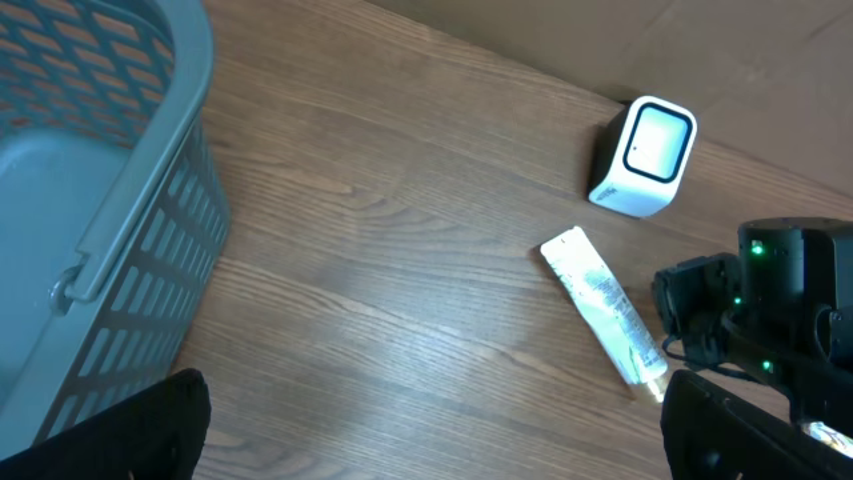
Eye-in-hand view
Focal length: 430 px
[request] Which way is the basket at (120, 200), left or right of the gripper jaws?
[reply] left
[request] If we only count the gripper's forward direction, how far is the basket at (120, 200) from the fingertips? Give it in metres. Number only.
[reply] 0.113
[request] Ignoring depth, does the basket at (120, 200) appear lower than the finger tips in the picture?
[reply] no
